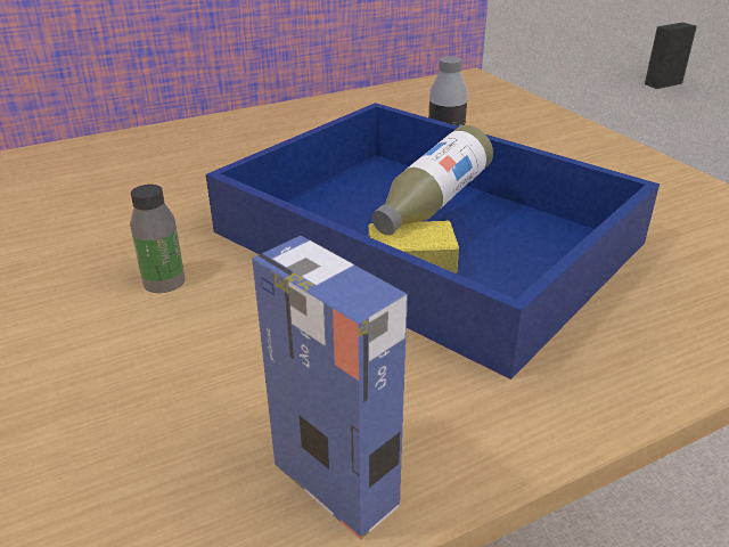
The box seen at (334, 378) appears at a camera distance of 0.410 metres.
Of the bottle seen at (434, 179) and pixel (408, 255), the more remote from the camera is the bottle seen at (434, 179).
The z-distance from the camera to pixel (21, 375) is 0.612 metres.
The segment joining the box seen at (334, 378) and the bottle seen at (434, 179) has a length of 0.372 metres.
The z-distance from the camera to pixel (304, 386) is 0.441 metres.
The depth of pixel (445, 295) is 0.612 metres.
